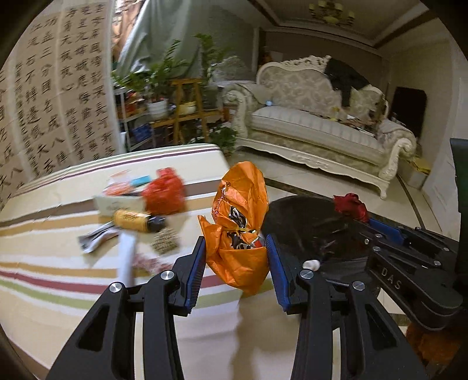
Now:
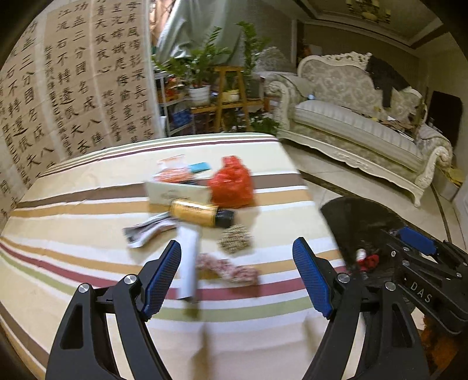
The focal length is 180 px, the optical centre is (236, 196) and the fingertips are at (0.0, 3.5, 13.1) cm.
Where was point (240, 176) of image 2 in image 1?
[169, 185]
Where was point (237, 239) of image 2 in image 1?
[165, 241]
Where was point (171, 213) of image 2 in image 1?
[114, 222]
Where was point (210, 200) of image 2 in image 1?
[145, 208]
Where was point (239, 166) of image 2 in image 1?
[171, 176]
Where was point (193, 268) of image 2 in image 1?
[129, 267]
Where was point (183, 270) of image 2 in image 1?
[120, 270]
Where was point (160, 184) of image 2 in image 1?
[105, 197]
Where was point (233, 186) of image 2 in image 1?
[161, 195]
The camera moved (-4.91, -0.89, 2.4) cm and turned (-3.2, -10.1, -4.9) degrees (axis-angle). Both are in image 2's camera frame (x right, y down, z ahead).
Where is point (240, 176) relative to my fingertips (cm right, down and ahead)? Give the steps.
Same point in image 1: (169, 185)
Lens distortion: too large to triangulate
Estimated depth ≈ 20.2 cm
Right of the camera = (x − centre x) × depth / focal length = (240 − 236) × 20.2 / 180 = 0.4 cm
Down from the camera = (y − centre y) × depth / focal length = (176 − 196) × 20.2 / 180 = -2.2 cm
Offset = (right, down, depth) − fingertips = (0.4, -2.2, 20.2) − (0.0, 3.5, 13.1) = (0.4, -5.7, 7.1) cm
Between the fingers? no
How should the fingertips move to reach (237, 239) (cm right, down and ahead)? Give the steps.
Same point in image 1: (165, 241)
Lens distortion: too large to triangulate
Estimated depth ≈ 17.2 cm
Right of the camera = (x − centre x) × depth / focal length = (237 − 236) × 17.2 / 180 = 0.1 cm
Down from the camera = (y − centre y) × depth / focal length = (239 − 196) × 17.2 / 180 = 4.1 cm
Offset = (right, down, depth) − fingertips = (0.1, 4.1, 17.2) − (0.0, 3.5, 13.1) = (0.1, 0.6, 4.1) cm
Between the fingers? no
